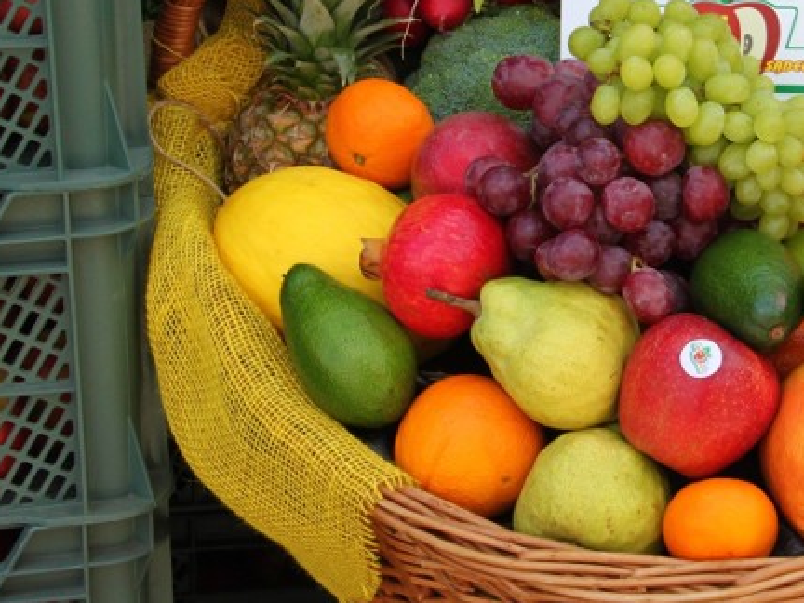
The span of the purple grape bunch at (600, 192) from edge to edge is 0.5 feet.
